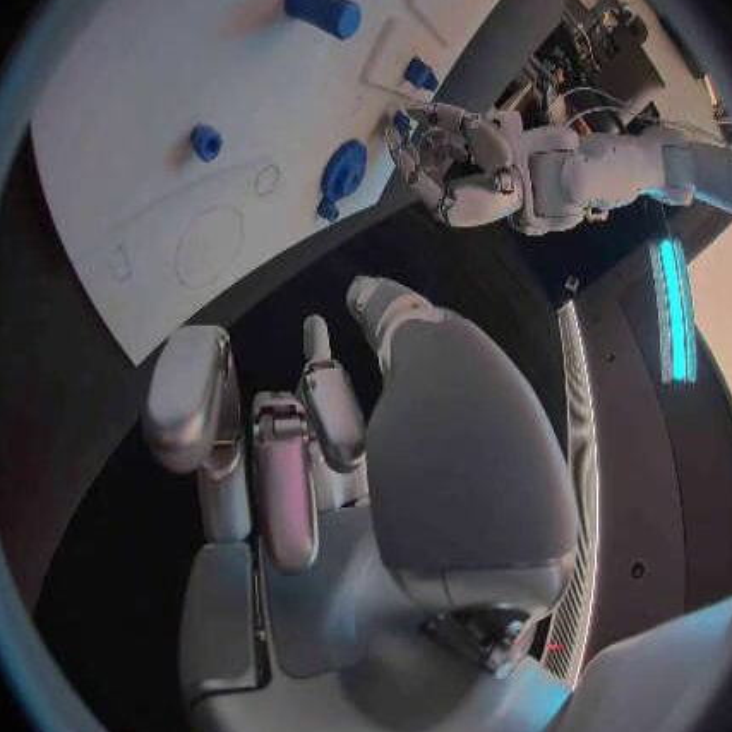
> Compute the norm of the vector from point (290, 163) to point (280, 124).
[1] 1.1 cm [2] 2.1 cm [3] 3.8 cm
3
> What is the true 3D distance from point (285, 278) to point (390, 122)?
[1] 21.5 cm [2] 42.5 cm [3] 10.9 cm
1
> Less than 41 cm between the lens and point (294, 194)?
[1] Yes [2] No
1
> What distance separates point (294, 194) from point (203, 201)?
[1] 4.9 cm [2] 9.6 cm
2
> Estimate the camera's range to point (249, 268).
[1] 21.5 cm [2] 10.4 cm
1
